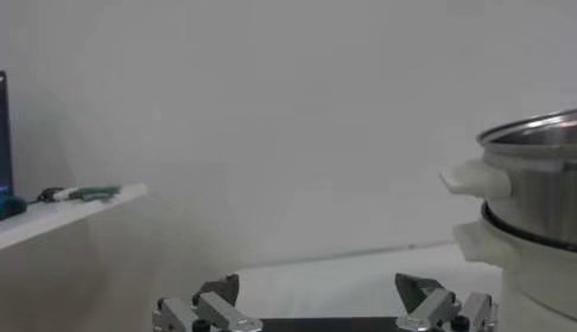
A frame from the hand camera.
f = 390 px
Operator: Is the spot at pixel (75,70) nearer the camera than the spot at pixel (454,157) is? True or false?
Robot: False.
Operator: I want to know how far the spot at pixel (101,216) is from the camera. Answer in inches. Reply in plain English.
Robot: Somewhere near 32 inches.
Operator: Could you estimate how far the spot at pixel (270,227) is from the camera? Answer in inches. Reply in plain English.
Robot: It's 30 inches away.
Operator: depth from camera for the spot at pixel (171,197)
Answer in inches. Reply in plain English.
Robot: It's roughly 31 inches from the lens.
Operator: Report the depth value at the spot at pixel (204,37). Answer in inches. Reply in plain English.
Robot: I'd estimate 28 inches.
Operator: What's the distance from my viewpoint to the spot at pixel (75,173)? Answer in inches. Reply in plain English.
Robot: Roughly 32 inches.
Operator: Give me the direct distance from the spot at pixel (101,216) to the spot at pixel (171,197). Answer in inches. Reply in plain English.
Robot: Approximately 7 inches.
